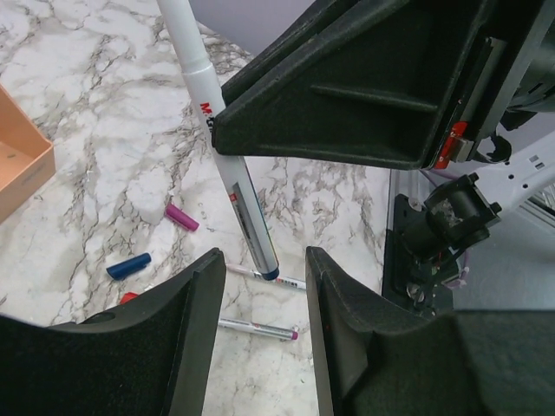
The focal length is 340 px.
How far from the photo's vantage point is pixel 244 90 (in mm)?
112

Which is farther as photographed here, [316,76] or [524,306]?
[524,306]

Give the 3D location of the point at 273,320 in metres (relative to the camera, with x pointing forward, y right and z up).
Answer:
(0.379, -0.008, -0.120)

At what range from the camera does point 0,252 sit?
0.982ft

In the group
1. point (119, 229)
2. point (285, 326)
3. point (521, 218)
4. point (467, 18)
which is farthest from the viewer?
point (521, 218)

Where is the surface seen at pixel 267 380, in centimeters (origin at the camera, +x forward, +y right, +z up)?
(34.1, -1.3, -17.0)

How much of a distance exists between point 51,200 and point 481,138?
37.6 cm

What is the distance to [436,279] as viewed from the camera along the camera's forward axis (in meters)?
0.523

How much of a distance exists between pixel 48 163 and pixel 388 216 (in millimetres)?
475

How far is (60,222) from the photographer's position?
0.335 m

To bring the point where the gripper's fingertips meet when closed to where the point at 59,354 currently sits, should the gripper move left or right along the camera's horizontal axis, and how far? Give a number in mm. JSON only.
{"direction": "left", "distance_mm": 21}

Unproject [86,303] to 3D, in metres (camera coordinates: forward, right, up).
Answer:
(0.308, -0.178, -0.083)

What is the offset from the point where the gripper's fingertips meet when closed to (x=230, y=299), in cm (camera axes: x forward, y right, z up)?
(22.1, -4.8, -7.6)

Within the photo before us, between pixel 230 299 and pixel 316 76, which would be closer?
pixel 316 76

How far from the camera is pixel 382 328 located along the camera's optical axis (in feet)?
0.203

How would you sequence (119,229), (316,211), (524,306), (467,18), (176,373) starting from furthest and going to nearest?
(524,306), (316,211), (119,229), (467,18), (176,373)

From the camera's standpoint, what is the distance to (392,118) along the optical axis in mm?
132

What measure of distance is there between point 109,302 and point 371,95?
303 millimetres

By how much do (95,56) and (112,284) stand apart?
0.337 m

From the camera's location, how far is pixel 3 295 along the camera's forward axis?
284 mm

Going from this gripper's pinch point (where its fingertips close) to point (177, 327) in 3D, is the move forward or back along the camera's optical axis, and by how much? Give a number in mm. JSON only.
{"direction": "back", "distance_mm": 70}

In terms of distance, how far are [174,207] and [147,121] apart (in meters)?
0.143

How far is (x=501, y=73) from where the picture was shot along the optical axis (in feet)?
0.372

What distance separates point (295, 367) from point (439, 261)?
12.04 inches

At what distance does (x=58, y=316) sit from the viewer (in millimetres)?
293

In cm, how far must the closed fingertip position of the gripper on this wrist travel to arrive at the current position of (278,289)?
26.4
